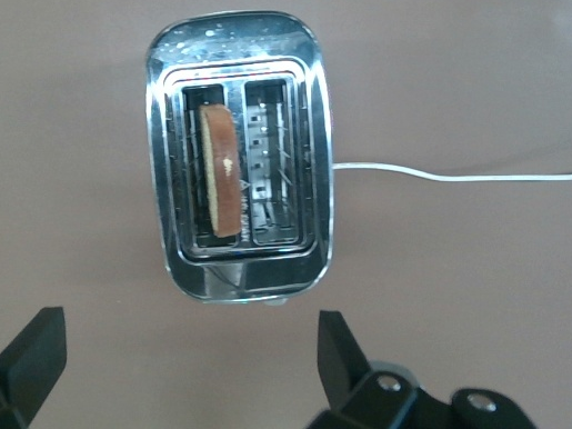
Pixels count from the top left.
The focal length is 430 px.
[INFO] fingertip-to-bread displacement: 0.9 centimeters right, then 4.8 centimeters up, then 15.4 centimeters forward
